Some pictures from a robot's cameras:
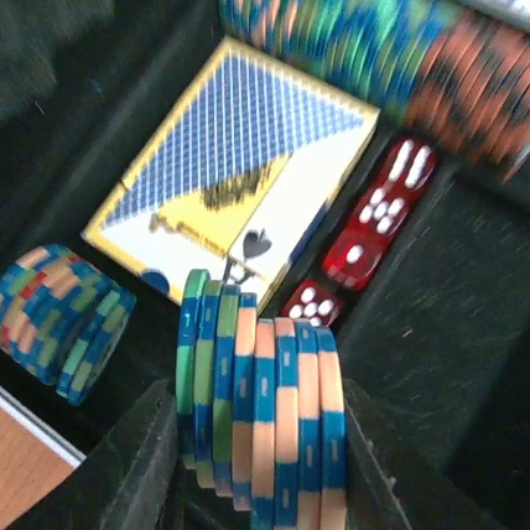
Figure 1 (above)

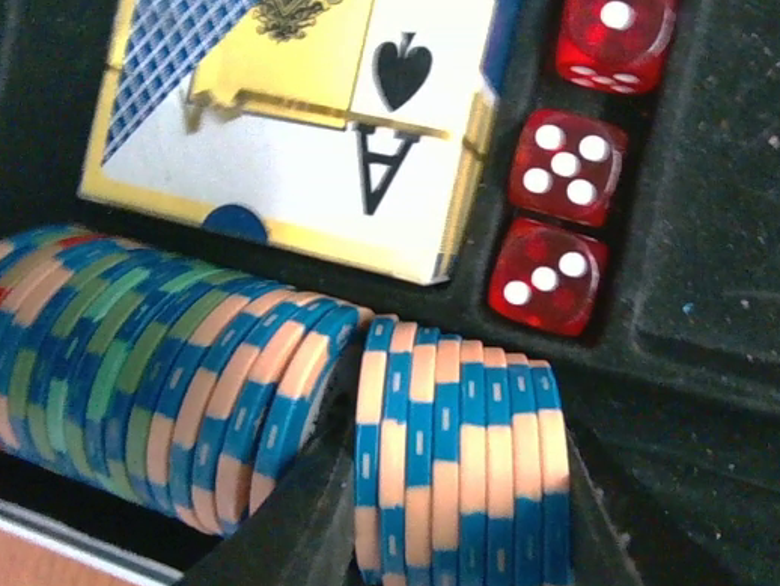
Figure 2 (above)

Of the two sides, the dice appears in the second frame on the right.
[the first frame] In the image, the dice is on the right.
